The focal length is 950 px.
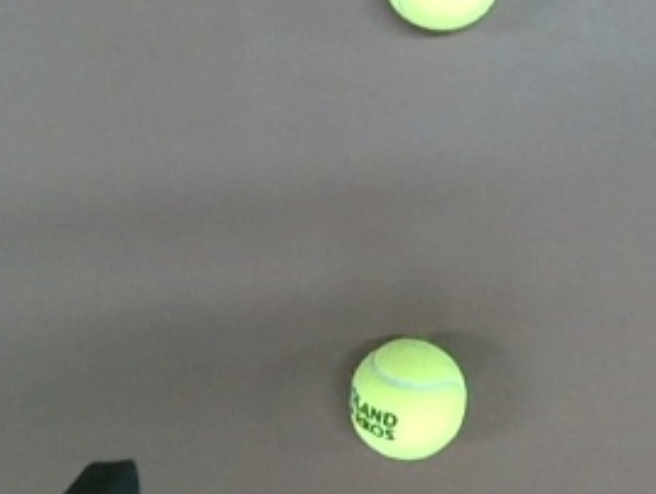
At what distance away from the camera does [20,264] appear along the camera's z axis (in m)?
0.62

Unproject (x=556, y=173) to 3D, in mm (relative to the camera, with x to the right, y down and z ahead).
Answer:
(138, -44, 565)

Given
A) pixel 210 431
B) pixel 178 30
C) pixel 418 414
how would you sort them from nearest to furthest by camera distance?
pixel 418 414 < pixel 178 30 < pixel 210 431

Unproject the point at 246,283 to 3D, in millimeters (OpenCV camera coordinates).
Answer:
(-47, 21, 607)

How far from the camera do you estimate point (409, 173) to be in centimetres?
57.9

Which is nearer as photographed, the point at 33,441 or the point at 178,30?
the point at 178,30

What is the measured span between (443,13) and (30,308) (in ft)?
1.03

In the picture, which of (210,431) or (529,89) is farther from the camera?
(210,431)

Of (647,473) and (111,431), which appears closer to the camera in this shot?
(647,473)

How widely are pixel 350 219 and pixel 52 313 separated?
19.3 centimetres

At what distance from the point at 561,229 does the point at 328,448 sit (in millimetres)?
199

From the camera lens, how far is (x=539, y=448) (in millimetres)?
599

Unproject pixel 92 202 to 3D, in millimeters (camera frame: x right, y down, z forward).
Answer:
(-141, -29, 611)

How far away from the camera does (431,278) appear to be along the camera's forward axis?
1.932 ft

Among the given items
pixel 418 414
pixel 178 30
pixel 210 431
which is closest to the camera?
pixel 418 414

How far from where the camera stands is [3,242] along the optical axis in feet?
2.05

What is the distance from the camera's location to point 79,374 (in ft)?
2.08

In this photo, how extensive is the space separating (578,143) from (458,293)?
0.387 feet

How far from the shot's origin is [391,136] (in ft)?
1.89

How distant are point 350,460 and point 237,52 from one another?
0.859ft

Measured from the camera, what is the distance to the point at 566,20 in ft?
1.79

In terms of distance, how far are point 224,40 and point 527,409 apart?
292mm

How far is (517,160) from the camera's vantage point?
1.861 ft
